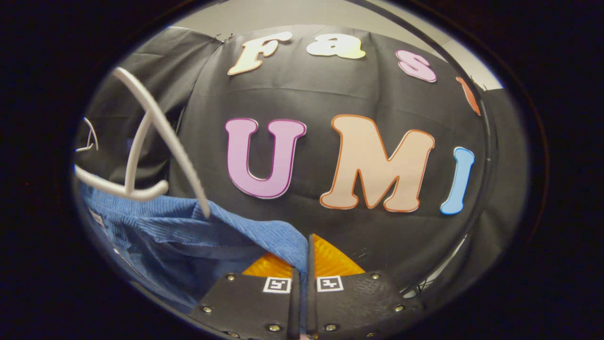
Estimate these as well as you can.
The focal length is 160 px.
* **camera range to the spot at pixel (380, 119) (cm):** 37.6
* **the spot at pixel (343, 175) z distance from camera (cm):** 40.5
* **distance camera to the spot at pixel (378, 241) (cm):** 41.4
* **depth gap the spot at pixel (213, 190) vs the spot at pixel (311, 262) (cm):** 38.6
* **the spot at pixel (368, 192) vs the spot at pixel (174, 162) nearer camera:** spot at pixel (368, 192)
